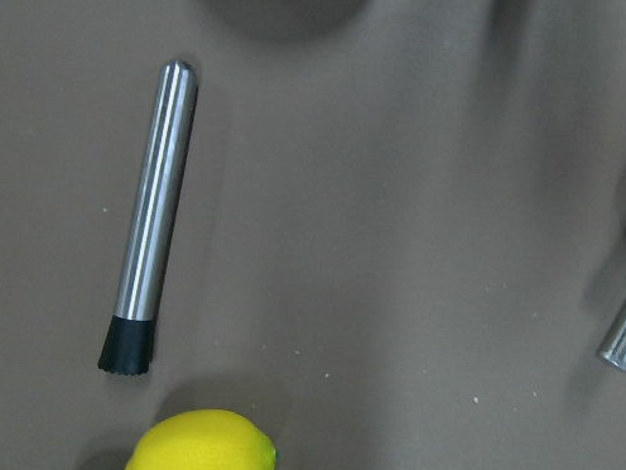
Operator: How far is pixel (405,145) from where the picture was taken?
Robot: The depth is 0.382 meters.
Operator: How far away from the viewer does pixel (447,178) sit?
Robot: That's 0.377 meters.
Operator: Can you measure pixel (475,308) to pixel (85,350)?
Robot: Straight line: 0.266 meters.
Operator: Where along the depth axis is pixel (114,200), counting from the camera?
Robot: Estimated at 0.413 meters.
